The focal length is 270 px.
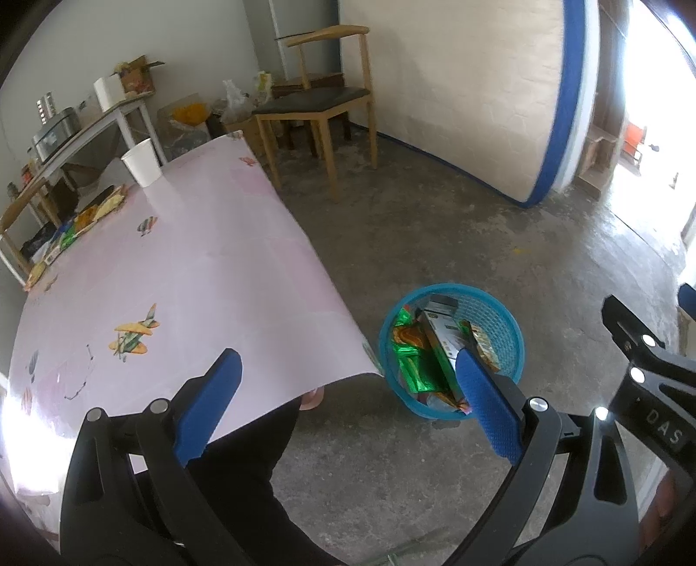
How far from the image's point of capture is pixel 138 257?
238 millimetres

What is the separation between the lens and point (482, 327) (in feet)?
1.61

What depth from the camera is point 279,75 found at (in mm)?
1472

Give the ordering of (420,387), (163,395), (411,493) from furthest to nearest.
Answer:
1. (411,493)
2. (420,387)
3. (163,395)

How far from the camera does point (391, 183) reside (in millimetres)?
1129

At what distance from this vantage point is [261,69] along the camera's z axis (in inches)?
64.83

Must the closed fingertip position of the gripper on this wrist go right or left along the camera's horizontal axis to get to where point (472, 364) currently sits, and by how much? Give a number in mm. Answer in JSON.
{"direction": "right", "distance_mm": 48}

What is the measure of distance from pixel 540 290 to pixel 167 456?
35.68 inches

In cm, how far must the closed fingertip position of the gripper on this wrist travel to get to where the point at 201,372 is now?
9.6

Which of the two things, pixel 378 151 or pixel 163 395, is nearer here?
pixel 163 395

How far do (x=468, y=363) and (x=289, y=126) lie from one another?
175.2 cm

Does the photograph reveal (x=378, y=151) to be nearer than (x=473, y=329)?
No

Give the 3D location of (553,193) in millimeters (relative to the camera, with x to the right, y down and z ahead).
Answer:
(1026, -424, 1006)

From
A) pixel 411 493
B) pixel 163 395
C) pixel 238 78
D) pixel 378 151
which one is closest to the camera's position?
pixel 163 395

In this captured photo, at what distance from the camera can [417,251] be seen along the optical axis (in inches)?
33.34

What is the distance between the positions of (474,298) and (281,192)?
1024mm

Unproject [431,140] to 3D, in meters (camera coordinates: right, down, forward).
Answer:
(0.409, -0.686, 1.177)

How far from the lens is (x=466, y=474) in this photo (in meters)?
0.42

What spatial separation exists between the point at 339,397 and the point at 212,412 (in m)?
0.56

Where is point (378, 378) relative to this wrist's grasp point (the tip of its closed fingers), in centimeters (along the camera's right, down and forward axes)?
(6.8, 20.2, 46.9)

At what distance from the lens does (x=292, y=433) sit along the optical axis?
52.9 centimetres

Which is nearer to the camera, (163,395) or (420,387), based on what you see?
(163,395)

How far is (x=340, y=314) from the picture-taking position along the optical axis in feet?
0.65

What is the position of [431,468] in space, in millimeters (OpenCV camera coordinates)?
(174, 406, 443)

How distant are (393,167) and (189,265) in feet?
3.94

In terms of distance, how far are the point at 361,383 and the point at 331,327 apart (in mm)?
474

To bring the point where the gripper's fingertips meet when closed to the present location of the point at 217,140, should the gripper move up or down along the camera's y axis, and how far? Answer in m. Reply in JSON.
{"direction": "up", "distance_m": 0.348}
